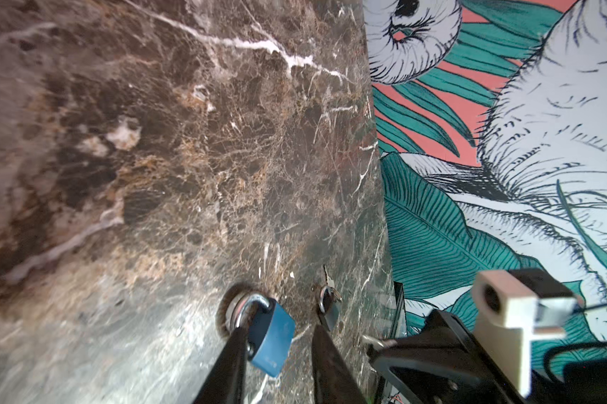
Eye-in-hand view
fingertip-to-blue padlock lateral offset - 0.1 centimetres left
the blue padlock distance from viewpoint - 18.3 centimetres
